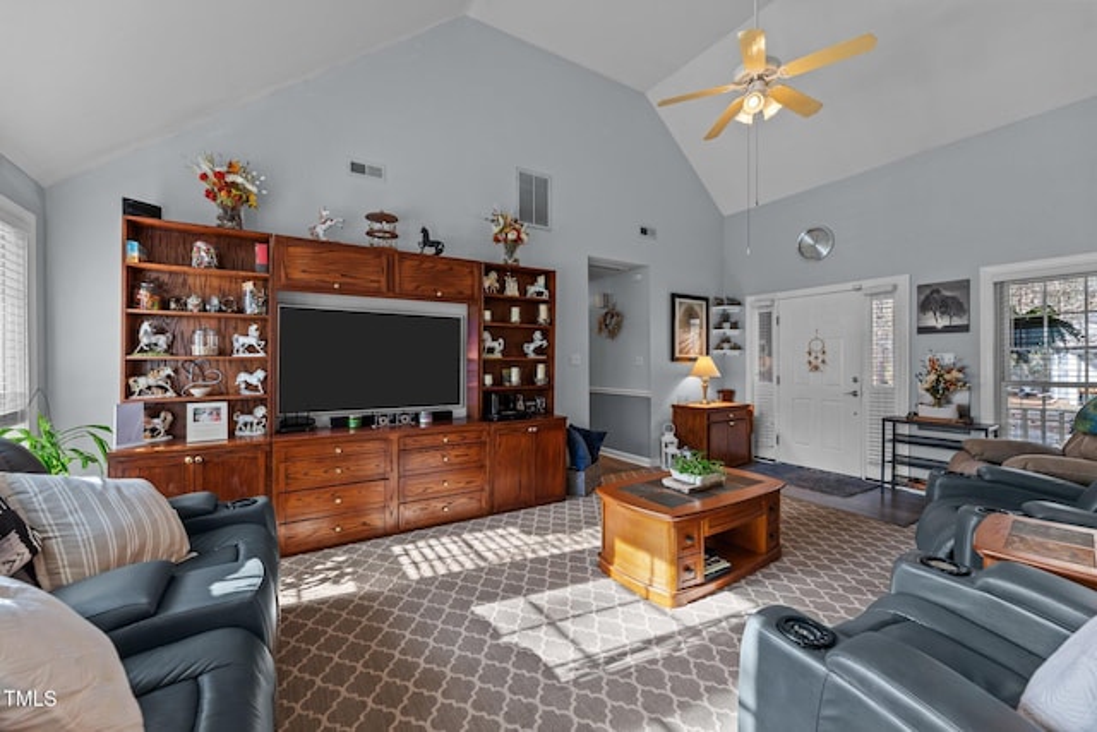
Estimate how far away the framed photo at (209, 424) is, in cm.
315.0
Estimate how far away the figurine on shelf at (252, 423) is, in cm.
338.3
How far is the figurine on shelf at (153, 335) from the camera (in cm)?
310.9
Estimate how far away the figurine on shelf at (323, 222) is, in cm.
365.6
